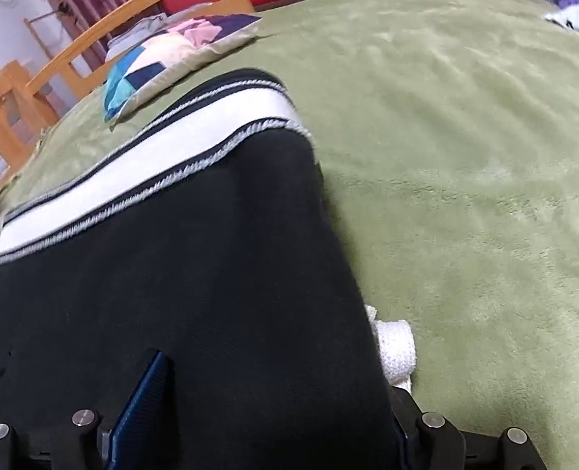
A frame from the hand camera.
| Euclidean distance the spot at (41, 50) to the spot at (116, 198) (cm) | 236.3 |
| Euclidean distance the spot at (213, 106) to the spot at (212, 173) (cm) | 4.7 |
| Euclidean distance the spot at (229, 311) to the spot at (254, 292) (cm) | 1.2 |
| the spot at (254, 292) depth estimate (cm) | 10.5 |
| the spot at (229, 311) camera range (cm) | 10.7 |
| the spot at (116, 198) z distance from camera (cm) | 16.9 |
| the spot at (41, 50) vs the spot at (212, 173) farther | spot at (41, 50) |
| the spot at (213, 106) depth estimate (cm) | 16.4 |
